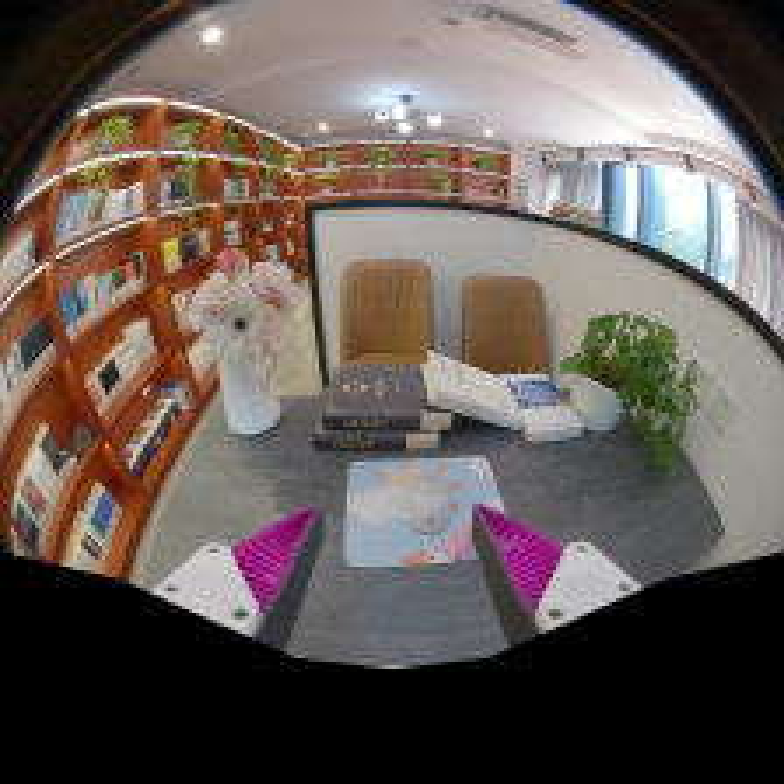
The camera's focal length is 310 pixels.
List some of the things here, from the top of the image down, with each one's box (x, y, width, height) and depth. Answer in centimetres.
1. green potted plant: [368, 147, 24, 42], 345.4 cm
2. green potted plant: [424, 147, 20, 17], 339.8 cm
3. green potted plant: [315, 150, 25, 18], 343.6 cm
4. green potted plant: [472, 154, 25, 18], 337.3 cm
5. pink flower: [217, 248, 28, 32], 38.6 cm
6. brown leather chair: [340, 259, 90, 109], 136.1 cm
7. pink flower: [248, 262, 53, 46], 42.6 cm
8. brown leather chair: [462, 276, 88, 98], 115.7 cm
9. white flower vase: [217, 357, 63, 81], 56.7 cm
10. black hardcover book: [322, 364, 133, 66], 59.3 cm
11. white flower vase: [570, 374, 53, 60], 54.7 cm
12. light blue mouse pad: [343, 455, 161, 112], 42.3 cm
13. white computer mouse: [410, 472, 42, 64], 46.4 cm

